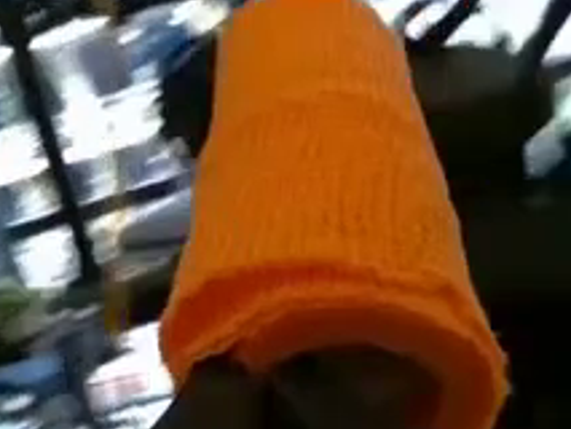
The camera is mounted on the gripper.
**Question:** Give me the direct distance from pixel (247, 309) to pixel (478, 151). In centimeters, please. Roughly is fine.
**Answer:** 22cm

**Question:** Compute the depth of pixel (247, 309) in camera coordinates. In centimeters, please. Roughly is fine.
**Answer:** 10cm

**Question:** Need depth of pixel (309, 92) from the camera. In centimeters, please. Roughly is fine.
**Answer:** 14cm

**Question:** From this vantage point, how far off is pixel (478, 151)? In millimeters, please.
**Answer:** 307mm

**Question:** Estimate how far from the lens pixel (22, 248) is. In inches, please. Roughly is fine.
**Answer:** 129in

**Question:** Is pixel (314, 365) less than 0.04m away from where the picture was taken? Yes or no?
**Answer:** No

